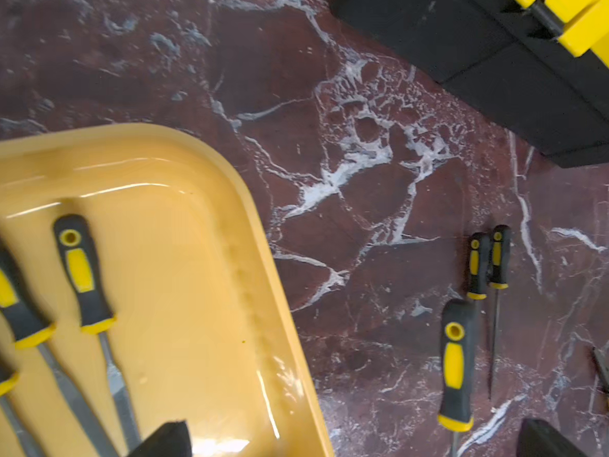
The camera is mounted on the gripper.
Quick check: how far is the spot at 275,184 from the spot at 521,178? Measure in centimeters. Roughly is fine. 29 cm
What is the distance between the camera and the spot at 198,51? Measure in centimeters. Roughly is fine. 25 cm
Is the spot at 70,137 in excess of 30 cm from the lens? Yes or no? no
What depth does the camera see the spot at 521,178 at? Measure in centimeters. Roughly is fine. 37 cm
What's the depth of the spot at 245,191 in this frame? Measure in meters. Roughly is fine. 0.19 m
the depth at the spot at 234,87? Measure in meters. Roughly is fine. 0.25 m
